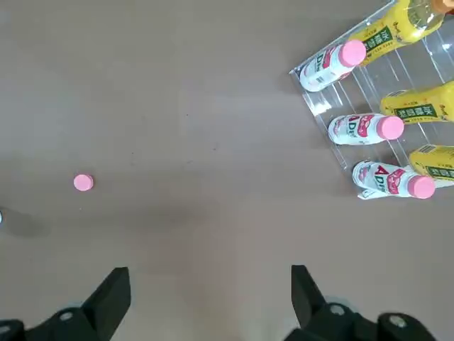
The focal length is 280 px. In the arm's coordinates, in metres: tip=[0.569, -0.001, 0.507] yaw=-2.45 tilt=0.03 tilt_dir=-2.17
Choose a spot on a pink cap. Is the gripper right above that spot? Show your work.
Pink cap: pixel (352, 55)
Going straight down, the gripper lands at: (218, 172)
Offset right in the image ~ 0.218 m
Offset up in the image ~ 0.210 m
Image right, in the arm's axes = (cos(yaw), sin(yaw)) = (cos(-2.45), sin(-2.45)) = (-0.770, -0.638)
Image up, in the arm's axes = (-sin(yaw), cos(yaw)) = (0.638, -0.770)
Move = offset right * image right + offset up * image up = 0.218 * (-0.770, -0.638) + 0.210 * (0.638, -0.770) = (-0.034, -0.301) m
Goal = tip + move = (0.569, -0.001) + (-0.034, -0.301) = (0.535, -0.302) m
Length of the move = sqrt((-0.034)**2 + (-0.301)**2) = 0.303 m
Lined up (within 0.02 m)? 0.303 >= 0.02, so no
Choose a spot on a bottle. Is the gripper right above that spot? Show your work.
Bottle: pixel (367, 128)
Going straight down, the gripper lands at: (218, 172)
Offset right in the image ~ 0.269 m
Offset up in the image ~ 0.095 m
Image right, in the arm's axes = (cos(yaw), sin(yaw)) = (cos(-2.45), sin(-2.45)) = (-0.770, -0.638)
Image up, in the arm's axes = (-sin(yaw), cos(yaw)) = (0.638, -0.770)
Move = offset right * image right + offset up * image up = 0.269 * (-0.770, -0.638) + 0.095 * (0.638, -0.770) = (-0.147, -0.245) m
Goal = tip + move = (0.569, -0.001) + (-0.147, -0.245) = (0.422, -0.246) m
Length of the move = sqrt((-0.147)**2 + (-0.245)**2) = 0.286 m
Lined up (within 0.02 m)? 0.286 >= 0.02, so no
